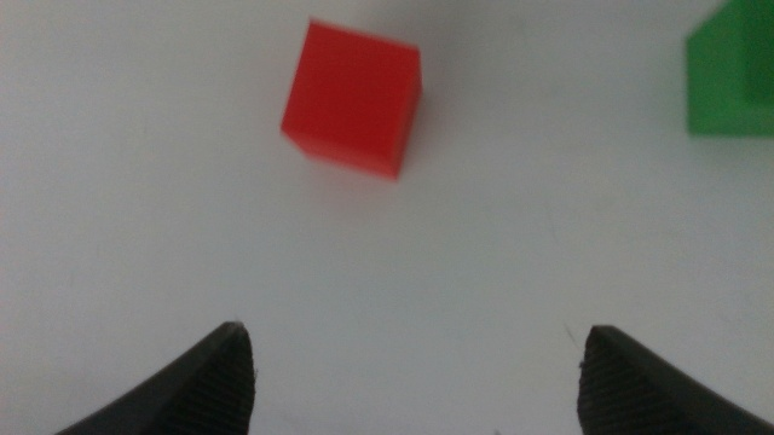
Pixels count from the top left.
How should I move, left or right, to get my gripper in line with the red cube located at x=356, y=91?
left
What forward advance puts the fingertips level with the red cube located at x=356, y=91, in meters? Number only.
0.131
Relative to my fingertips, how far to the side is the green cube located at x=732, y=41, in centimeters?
right by 13.5
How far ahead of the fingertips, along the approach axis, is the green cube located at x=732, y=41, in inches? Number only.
5.4
